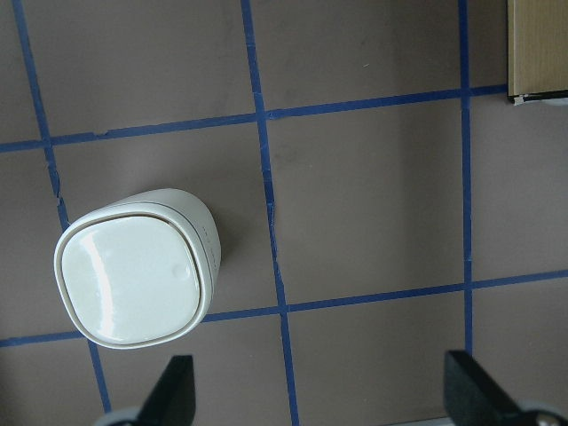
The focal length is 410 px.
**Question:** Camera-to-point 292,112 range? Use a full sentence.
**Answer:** Looking through the camera, point 292,112 is about 471 mm away.

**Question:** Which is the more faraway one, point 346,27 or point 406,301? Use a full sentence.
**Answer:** Of point 346,27 and point 406,301, the one farther from the camera is point 406,301.

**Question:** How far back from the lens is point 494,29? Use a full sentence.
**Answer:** Point 494,29 lies at roughly 461 mm from the camera.

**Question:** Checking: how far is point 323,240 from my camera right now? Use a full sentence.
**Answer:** Point 323,240 sits 506 mm from the camera.

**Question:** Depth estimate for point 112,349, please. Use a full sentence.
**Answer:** Point 112,349 appears at a camera distance of 524 mm.

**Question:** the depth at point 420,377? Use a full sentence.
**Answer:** Point 420,377 is at a depth of 553 mm.

